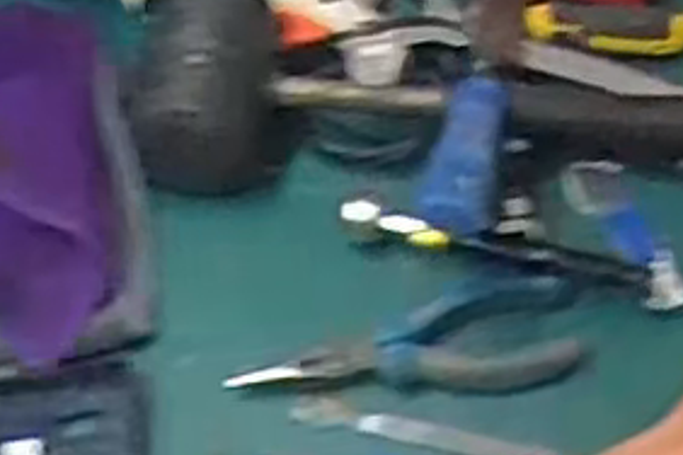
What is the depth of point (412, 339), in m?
0.66
